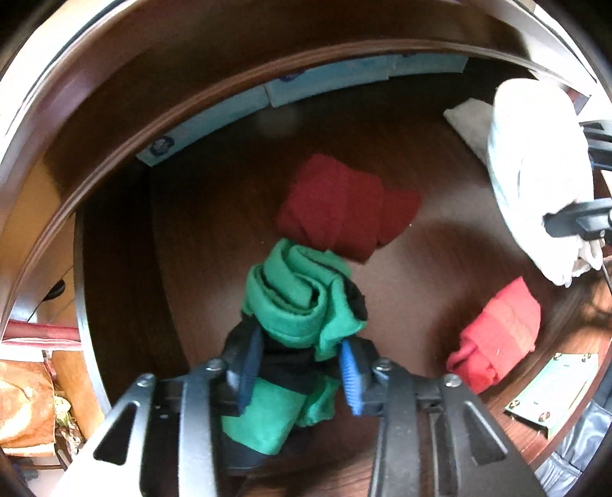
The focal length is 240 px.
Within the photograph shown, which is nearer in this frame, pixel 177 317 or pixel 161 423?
pixel 161 423

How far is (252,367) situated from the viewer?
0.079m

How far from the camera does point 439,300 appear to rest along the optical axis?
0.141 m

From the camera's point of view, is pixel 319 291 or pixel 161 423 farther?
pixel 319 291

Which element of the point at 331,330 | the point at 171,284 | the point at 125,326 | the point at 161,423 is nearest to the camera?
the point at 161,423

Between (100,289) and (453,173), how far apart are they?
0.290 m

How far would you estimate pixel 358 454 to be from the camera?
0.126 m

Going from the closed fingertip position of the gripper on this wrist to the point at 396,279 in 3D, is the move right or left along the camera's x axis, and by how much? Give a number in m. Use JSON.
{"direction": "right", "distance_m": 0.066}

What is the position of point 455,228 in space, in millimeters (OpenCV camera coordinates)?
(119, -26, 149)

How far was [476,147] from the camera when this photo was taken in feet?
0.490

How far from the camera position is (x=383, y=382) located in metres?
0.066

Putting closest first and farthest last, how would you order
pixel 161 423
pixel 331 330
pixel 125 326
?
pixel 161 423
pixel 331 330
pixel 125 326

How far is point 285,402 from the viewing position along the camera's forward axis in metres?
0.093

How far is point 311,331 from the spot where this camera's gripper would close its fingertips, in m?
0.039

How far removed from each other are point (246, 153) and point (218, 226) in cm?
7.0

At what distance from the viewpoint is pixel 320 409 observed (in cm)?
10.1

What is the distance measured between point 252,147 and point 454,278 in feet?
0.632

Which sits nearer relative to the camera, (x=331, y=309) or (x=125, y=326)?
(x=331, y=309)

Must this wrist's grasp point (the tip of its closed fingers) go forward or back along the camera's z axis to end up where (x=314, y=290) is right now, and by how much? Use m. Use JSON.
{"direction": "back", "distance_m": 0.031}

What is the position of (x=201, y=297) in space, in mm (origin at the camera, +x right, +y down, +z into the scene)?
(-72, 26, 158)

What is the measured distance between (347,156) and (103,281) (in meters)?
0.209

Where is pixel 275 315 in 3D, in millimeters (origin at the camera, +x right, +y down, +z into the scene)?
(-10, 21, 91)

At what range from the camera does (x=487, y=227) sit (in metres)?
0.145

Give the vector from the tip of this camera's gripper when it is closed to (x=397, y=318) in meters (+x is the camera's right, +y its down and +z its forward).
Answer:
(0.065, 0.003, 0.012)

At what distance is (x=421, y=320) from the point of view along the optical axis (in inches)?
5.54

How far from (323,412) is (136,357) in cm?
13.3

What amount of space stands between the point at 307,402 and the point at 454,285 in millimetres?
127
